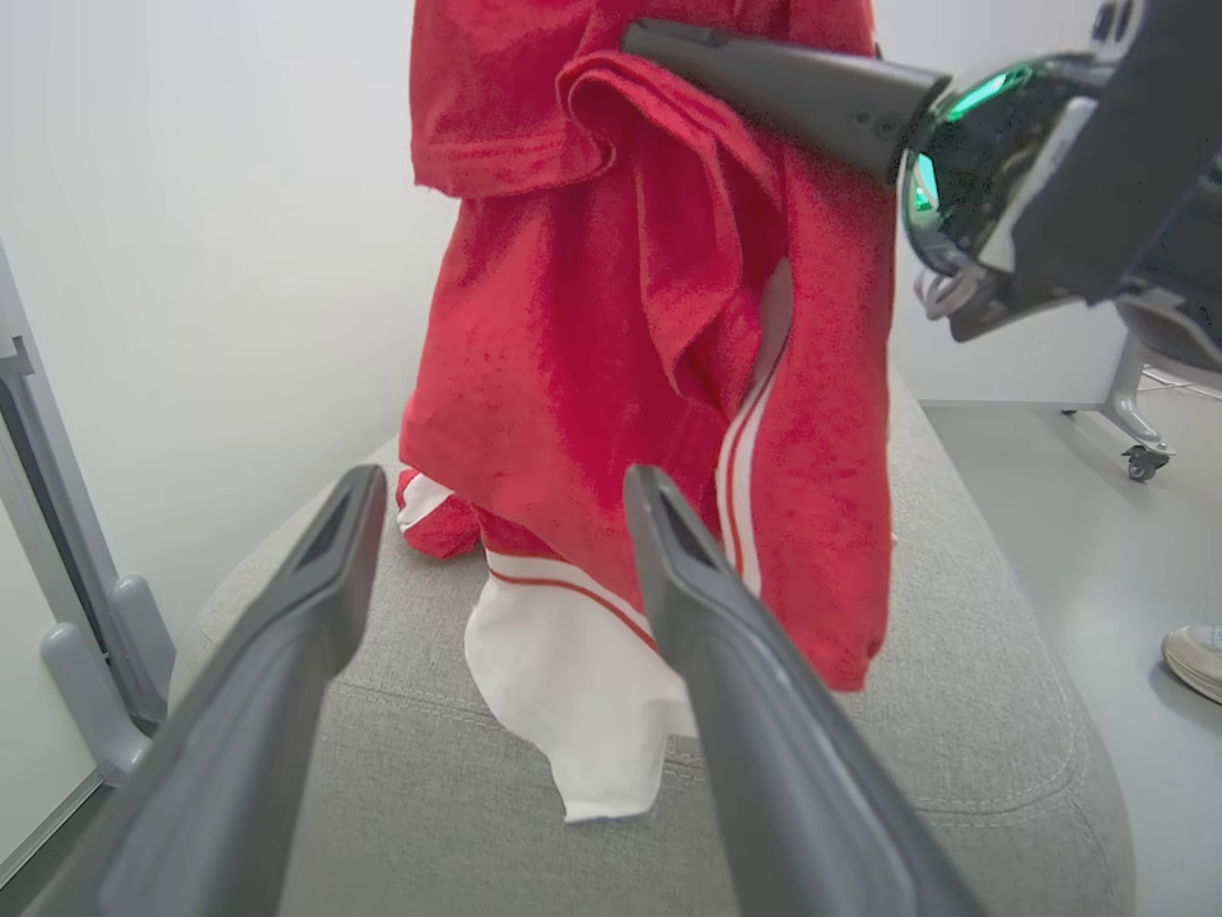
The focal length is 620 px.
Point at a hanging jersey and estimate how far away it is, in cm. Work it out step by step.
Location: (601, 319)
Edge pixels: (406, 408), (887, 412)
Apparent size = √((887 - 406)² + (412 - 408)²) = 481 px
Real size ≈ 15.7 cm
Distance from the camera = focal length × real size / apparent size = 620 × 15.7 / 481 = 20.2 cm
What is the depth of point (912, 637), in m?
0.321
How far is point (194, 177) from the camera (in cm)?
68.5
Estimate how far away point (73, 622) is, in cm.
59.5
